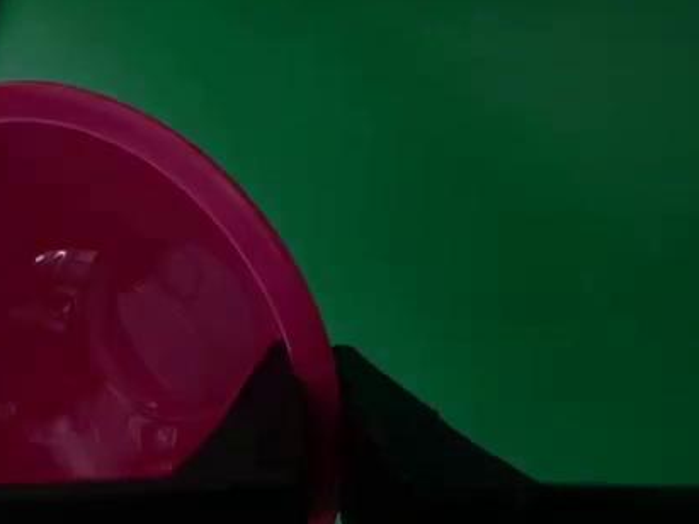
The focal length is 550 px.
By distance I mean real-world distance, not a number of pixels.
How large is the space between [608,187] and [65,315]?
0.180 m

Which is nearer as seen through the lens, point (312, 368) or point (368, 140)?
point (312, 368)

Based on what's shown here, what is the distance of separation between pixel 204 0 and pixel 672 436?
0.967 feet

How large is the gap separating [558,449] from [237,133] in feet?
0.694

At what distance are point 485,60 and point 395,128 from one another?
0.044 meters

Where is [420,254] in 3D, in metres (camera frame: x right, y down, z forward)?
(0.030, -0.003, 0.242)

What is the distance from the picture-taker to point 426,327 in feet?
0.796

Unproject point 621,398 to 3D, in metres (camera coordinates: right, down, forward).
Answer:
(0.096, 0.049, 0.205)

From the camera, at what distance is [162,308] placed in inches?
5.01

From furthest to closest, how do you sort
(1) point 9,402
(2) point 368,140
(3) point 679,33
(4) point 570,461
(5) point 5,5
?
(5) point 5,5
(2) point 368,140
(4) point 570,461
(3) point 679,33
(1) point 9,402

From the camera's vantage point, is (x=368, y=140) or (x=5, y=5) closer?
(x=368, y=140)

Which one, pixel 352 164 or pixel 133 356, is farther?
pixel 352 164

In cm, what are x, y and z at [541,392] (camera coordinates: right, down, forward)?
(7.3, 5.0, 21.9)

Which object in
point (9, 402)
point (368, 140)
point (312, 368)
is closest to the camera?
point (312, 368)

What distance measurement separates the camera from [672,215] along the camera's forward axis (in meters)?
0.194

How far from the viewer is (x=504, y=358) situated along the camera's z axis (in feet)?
0.741

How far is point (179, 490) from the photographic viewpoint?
3.3 centimetres

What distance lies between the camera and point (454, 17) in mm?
227

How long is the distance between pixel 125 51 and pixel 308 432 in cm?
34.0

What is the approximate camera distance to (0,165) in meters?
0.108

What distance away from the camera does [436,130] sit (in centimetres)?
23.5

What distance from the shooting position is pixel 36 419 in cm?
13.0
